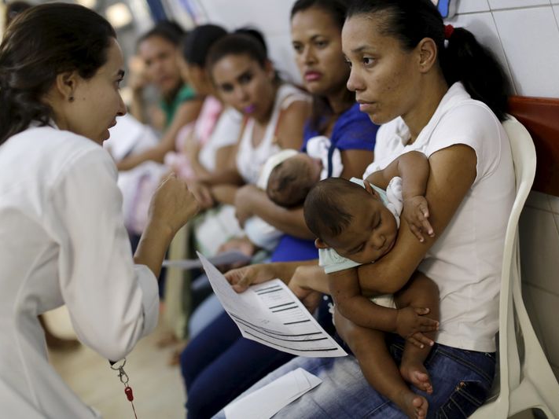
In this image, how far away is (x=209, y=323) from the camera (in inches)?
95.7

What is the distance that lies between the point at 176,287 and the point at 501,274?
2081mm

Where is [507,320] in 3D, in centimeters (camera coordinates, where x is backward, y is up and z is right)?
(-146, -26, 54)

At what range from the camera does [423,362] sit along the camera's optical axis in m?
1.51

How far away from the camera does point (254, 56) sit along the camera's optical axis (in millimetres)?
2787

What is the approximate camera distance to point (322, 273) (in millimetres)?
1692

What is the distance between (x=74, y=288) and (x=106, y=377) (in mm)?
2491

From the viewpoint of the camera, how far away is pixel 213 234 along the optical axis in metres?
2.99

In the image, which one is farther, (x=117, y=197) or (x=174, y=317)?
(x=174, y=317)

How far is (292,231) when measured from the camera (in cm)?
220

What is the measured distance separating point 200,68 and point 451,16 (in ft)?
6.51

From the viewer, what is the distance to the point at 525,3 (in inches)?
60.5

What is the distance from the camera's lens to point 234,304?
5.14 ft

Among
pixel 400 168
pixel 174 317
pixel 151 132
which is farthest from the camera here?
pixel 151 132

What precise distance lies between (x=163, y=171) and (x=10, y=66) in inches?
96.2

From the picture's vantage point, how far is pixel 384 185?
156 cm

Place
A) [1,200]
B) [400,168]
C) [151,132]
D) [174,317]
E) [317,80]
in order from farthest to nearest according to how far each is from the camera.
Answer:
[151,132] → [174,317] → [317,80] → [400,168] → [1,200]

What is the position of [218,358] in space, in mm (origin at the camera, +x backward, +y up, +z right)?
(-2110, -505, -207)

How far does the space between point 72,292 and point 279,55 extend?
2330mm

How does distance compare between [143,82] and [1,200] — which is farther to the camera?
[143,82]

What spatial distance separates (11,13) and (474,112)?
3.06 metres

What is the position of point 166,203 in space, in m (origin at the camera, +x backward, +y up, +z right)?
(-1.50, 0.02, -0.27)

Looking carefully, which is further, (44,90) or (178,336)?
(178,336)
